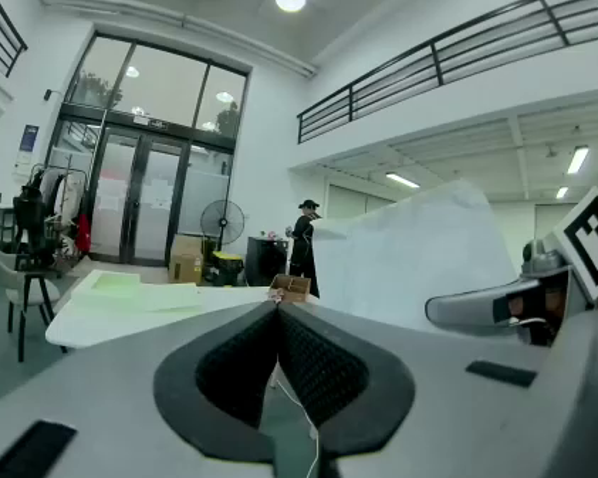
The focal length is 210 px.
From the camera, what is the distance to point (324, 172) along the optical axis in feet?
16.244

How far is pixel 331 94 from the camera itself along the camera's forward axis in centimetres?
346.9

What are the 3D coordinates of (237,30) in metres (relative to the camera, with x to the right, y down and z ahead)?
(-1.140, -4.165, 2.953)

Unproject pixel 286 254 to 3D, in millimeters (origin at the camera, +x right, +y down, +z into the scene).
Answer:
(-218, 275, 3749)

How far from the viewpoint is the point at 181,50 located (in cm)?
293.3

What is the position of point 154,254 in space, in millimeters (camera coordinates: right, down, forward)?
(-2575, 364, 3380)

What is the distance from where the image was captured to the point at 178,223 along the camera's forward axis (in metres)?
3.550

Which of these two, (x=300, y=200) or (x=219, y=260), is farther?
(x=300, y=200)

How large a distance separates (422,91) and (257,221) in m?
3.493

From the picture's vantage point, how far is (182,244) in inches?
128.40

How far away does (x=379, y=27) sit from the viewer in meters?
2.622

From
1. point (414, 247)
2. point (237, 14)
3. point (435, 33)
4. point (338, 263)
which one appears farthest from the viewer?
point (237, 14)

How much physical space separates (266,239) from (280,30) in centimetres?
465.3

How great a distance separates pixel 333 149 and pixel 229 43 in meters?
3.264

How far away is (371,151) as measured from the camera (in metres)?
3.159

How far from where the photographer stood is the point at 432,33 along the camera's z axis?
6.353ft

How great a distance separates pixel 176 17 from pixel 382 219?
16.445 feet

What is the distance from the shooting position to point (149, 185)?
317.0cm

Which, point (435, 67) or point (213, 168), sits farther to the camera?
point (213, 168)

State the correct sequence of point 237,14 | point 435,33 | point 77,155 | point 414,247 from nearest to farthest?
point 414,247 < point 435,33 < point 77,155 < point 237,14

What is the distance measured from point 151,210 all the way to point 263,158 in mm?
2386

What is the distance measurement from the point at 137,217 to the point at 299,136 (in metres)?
3.667

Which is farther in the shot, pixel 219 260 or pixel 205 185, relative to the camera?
pixel 205 185
